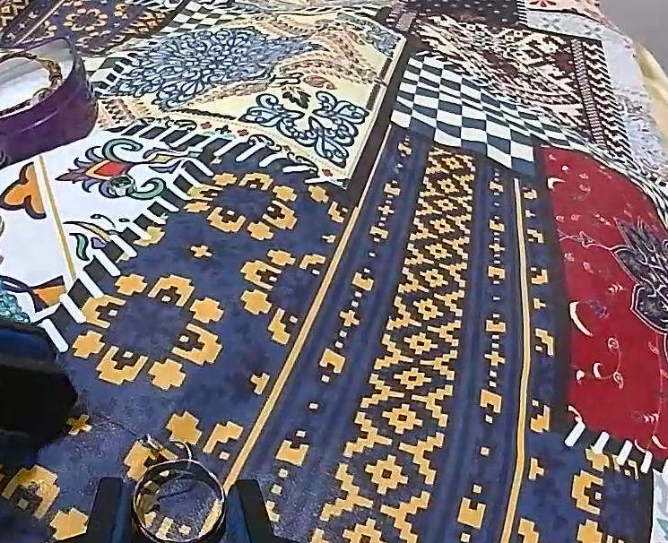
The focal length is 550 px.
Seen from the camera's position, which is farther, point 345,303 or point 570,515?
point 345,303

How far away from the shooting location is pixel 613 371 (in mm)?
184

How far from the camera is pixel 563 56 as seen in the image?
0.527 metres

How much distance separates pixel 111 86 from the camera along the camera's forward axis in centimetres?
31.8

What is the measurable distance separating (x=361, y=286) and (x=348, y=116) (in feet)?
0.380

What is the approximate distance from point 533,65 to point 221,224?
45.2 centimetres

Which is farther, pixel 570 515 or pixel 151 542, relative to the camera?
pixel 570 515

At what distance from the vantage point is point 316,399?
14.9 centimetres

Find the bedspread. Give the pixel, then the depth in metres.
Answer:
(412, 343), 0.176 metres

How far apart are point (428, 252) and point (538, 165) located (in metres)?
0.123

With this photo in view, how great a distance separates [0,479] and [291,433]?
0.239 feet

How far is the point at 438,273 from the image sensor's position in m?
0.208

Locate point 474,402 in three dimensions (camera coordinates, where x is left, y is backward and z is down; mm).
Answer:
(-43, -157, 36)

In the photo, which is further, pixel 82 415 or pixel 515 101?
pixel 515 101

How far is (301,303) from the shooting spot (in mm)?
173

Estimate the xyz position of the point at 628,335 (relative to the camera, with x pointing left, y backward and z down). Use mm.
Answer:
(-122, -201, 19)

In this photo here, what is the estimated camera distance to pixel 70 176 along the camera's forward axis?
20.2cm

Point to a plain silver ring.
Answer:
(175,508)

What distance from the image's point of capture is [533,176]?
0.284m
